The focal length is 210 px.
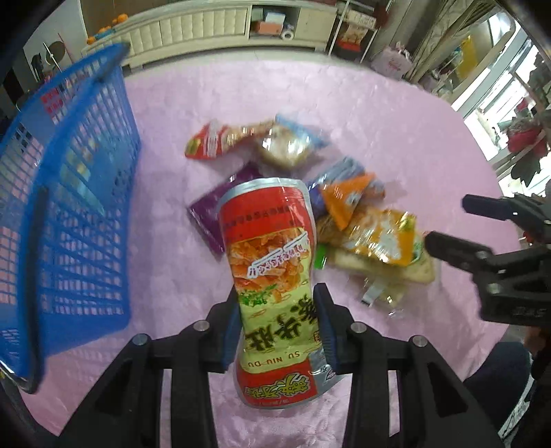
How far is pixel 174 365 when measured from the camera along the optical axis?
53mm

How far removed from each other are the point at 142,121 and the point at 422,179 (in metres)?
0.366

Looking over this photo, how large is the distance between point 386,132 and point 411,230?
6.53 inches

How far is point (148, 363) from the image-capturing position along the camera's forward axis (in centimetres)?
5.5

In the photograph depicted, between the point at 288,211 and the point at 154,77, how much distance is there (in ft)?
1.113

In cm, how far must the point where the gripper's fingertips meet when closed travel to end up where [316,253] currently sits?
5.0

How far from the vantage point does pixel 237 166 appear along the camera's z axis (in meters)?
0.189

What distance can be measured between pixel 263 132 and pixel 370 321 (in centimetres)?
19.3

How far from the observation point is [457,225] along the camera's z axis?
0.706 feet

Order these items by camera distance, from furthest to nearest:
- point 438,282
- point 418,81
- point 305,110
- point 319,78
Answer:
1. point 418,81
2. point 319,78
3. point 305,110
4. point 438,282

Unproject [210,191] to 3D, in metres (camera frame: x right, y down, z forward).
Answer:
(-0.057, -0.033, 0.169)

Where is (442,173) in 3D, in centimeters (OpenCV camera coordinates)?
(24.8, -8.7, 24.2)

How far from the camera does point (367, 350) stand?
6.1 centimetres

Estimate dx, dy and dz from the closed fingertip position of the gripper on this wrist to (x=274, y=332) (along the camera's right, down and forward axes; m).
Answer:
(-0.002, 0.013, -0.038)

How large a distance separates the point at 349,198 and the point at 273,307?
0.095m

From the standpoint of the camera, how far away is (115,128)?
11.9cm

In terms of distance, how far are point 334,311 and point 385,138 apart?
249 mm

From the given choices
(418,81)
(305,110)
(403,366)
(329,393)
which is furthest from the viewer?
(418,81)

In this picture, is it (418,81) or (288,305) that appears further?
(418,81)

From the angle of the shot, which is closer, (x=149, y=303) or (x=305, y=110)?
(x=149, y=303)

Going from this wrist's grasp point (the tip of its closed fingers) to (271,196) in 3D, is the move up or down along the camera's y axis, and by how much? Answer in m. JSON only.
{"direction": "up", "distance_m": 0.052}

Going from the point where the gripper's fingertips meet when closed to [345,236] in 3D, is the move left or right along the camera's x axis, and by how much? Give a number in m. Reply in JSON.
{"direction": "right", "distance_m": 0.052}

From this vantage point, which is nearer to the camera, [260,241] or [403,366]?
[403,366]

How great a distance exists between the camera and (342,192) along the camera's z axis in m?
0.147

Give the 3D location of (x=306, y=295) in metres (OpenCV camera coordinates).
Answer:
(0.013, 0.031, 0.099)

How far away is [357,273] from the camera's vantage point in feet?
0.548

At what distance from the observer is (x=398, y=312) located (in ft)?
0.543
